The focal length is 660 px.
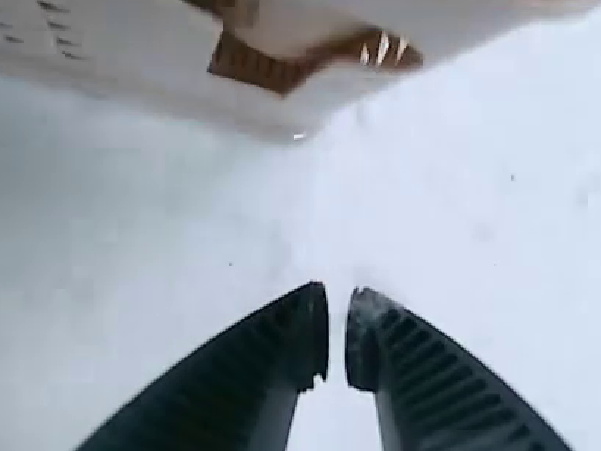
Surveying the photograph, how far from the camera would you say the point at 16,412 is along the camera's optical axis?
0.727 ft

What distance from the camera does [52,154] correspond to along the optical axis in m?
0.23

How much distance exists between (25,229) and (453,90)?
16.5 centimetres

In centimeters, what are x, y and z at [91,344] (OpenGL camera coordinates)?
(-6.8, -3.9, -22.8)

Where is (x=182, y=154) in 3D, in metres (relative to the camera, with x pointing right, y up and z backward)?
(-0.041, 0.025, -0.238)

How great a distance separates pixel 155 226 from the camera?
0.23 m

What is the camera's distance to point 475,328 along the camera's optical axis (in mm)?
263

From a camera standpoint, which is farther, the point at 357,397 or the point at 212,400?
the point at 357,397

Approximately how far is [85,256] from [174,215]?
3.1 cm

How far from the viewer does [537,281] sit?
0.27 meters

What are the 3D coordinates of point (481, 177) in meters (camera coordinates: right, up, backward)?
(0.074, 0.020, -0.264)

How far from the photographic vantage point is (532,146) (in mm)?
270

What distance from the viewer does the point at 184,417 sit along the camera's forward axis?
95 mm

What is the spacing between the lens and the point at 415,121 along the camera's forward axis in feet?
0.85

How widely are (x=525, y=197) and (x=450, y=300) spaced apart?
5.4cm

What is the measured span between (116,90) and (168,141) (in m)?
0.02

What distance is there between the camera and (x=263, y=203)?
0.801 feet

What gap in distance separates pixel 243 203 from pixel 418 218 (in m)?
0.07

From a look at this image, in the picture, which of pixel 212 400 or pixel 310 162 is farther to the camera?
pixel 310 162

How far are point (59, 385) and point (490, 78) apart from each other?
19.7 centimetres

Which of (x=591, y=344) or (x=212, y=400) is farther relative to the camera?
(x=591, y=344)
